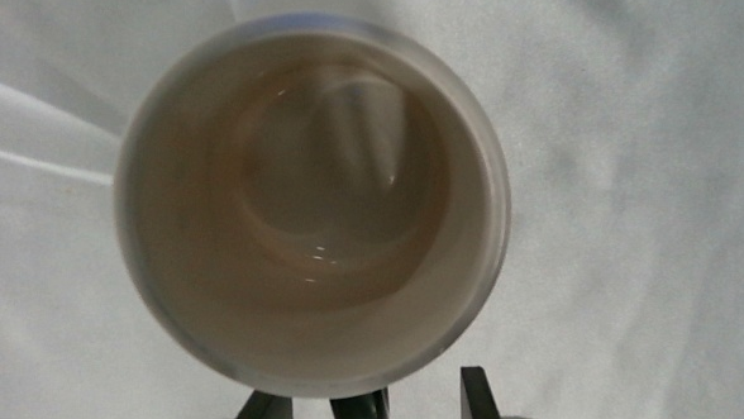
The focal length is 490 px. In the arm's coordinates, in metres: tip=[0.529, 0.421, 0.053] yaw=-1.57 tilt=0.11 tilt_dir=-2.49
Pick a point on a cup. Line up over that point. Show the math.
Cup: at (313, 189)
Spot straight below the gripper: (375, 387)
Error right in the picture ≈ -0.022 m
Error up in the picture ≈ 0.061 m
Picture right, in the arm's axes = (cos(yaw), sin(yaw)) = (cos(-1.57), sin(-1.57)) = (0.001, -1.000)
Picture up, in the arm's axes = (-sin(yaw), cos(yaw)) = (1.000, 0.001)
Move = error right × picture right + error up × picture up = -0.022 × (0.001, -1.000) + 0.061 × (1.000, 0.001) = (0.061, 0.022) m
Target = tip + move = (0.529, 0.421) + (0.061, 0.022) = (0.590, 0.443) m
Distance to move = √(0.061² + 0.022²) = 0.065 m
Lined up before moving (within 0.02 m)? 0.065 ≥ 0.02, so no
